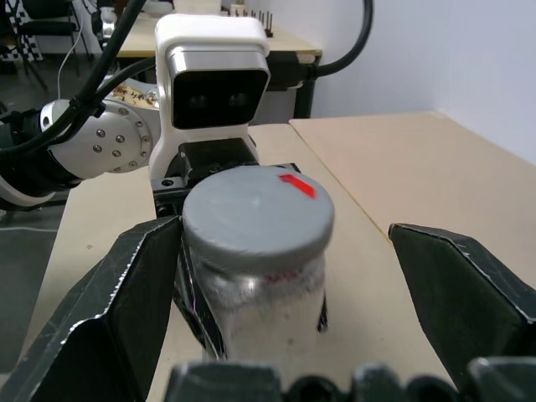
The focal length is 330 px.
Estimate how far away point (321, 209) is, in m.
0.10
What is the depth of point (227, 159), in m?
0.16
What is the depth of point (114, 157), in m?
0.23
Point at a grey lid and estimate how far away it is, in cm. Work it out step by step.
Location: (252, 224)
Edge pixels: (183, 220), (333, 220)
Size in pixels = 333 - 183 = 150 px
True size ~ 4.5 cm
Depth = focal length * true size / size in pixels = 330 * 4.5 / 150 = 9.9 cm
